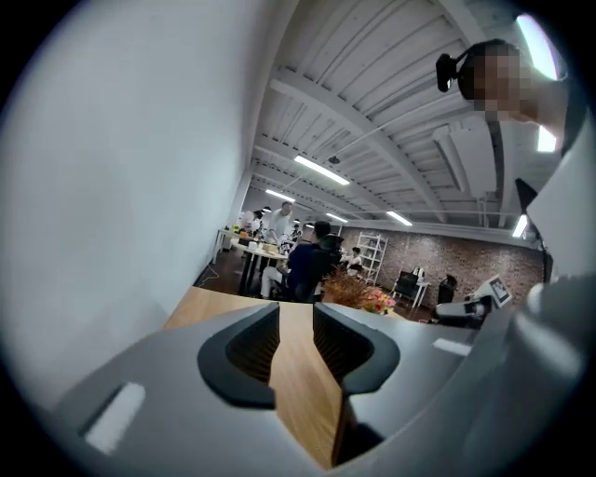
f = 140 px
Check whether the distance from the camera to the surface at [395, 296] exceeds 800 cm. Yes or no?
No.
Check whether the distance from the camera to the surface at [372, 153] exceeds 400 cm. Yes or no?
No.
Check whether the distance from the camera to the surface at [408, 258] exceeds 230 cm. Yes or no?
Yes.
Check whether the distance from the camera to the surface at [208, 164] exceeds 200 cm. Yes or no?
No.
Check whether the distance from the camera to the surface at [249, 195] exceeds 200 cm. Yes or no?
Yes.
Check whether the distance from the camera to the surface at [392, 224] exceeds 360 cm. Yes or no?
Yes.
